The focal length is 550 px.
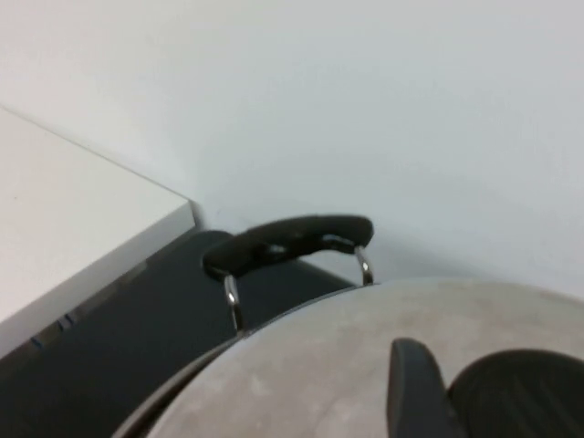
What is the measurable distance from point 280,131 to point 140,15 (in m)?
0.165

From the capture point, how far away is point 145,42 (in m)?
0.497

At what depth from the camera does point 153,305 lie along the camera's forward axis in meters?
0.437

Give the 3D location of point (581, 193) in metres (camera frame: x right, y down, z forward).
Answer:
(0.163, -0.021, 0.312)

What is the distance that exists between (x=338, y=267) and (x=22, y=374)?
248 millimetres

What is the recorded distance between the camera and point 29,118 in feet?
2.462

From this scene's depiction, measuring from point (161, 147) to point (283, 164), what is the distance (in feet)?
0.564

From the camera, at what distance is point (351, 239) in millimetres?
247

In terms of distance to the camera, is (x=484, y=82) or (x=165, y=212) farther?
(x=165, y=212)

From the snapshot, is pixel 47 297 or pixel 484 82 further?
pixel 47 297

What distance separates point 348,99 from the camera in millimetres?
382

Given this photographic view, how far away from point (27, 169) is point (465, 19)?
51.6 centimetres

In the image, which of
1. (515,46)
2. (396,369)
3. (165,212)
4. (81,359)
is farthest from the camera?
(165,212)

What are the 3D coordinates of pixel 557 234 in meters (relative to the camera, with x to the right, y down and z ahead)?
(0.161, 0.002, 0.336)

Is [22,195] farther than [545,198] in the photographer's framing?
Yes

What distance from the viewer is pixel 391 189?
40.0cm

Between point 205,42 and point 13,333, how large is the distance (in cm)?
28.1

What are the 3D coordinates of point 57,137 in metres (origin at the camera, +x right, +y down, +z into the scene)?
(-0.286, -0.115, 0.688)

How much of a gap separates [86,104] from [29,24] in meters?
0.103

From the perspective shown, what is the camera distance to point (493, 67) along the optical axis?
1.004 ft

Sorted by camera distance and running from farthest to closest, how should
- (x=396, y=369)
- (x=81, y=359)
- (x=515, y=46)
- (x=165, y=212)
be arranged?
(x=165, y=212) → (x=81, y=359) → (x=515, y=46) → (x=396, y=369)

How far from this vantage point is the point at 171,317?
1.395 ft

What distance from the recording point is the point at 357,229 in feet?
0.812
